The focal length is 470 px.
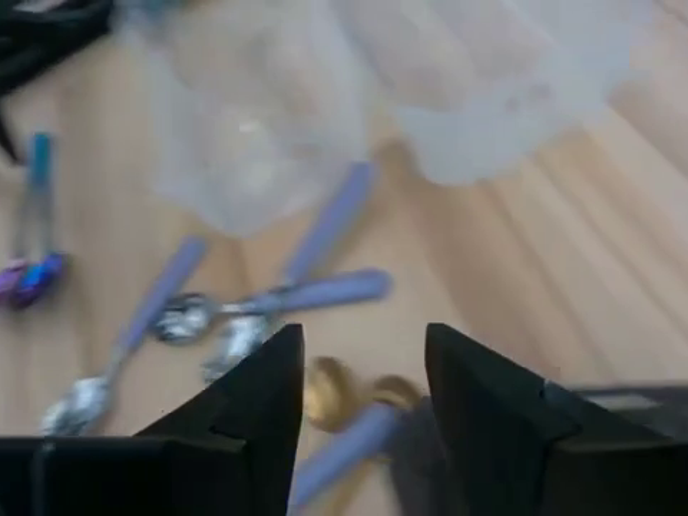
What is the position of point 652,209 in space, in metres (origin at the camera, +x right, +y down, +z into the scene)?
(0.172, -0.027, 0.263)

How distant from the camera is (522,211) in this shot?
0.28 metres

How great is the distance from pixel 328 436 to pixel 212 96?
0.30 metres

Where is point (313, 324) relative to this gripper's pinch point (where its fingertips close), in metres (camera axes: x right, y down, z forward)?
(-0.026, 0.023, 0.183)

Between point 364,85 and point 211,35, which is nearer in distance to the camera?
point 364,85

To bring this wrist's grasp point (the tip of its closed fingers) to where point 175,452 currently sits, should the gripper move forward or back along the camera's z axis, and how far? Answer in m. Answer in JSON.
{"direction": "back", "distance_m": 0.076}

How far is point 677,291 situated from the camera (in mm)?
243

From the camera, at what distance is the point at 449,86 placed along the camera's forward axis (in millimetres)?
336

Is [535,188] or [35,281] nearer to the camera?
[535,188]

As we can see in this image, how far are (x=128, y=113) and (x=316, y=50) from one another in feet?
0.62

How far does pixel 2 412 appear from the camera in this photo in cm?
33.2

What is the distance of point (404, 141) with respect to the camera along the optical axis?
328mm

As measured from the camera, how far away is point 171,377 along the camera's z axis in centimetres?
30.5

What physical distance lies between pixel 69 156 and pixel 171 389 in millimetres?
269

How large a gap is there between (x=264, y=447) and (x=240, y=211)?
0.971ft

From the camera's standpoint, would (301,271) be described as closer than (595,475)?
No

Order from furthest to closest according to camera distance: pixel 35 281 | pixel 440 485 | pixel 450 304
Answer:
pixel 35 281, pixel 450 304, pixel 440 485

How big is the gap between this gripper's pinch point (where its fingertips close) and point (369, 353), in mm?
170

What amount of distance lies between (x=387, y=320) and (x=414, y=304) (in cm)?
1.9

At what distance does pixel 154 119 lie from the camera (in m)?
0.42

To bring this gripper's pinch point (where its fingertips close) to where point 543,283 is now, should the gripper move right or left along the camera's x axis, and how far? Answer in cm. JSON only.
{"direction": "right", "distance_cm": 10.5}

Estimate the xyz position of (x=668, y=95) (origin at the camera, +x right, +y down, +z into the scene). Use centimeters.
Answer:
(19.7, -9.9, 28.7)

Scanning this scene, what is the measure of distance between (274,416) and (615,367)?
226mm

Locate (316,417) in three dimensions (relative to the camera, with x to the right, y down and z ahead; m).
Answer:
(-0.016, 0.088, 0.253)

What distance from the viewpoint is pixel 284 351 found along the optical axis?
0.09 m

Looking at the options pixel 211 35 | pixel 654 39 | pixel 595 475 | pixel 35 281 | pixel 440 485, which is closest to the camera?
pixel 595 475

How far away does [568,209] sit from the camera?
27.6 cm
